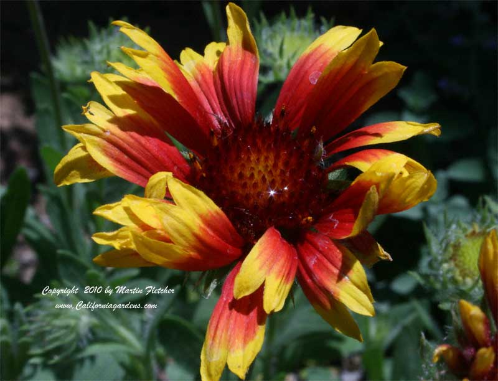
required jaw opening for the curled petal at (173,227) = 15mm.
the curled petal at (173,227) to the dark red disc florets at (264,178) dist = 31mm.
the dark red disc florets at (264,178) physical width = 25mm.
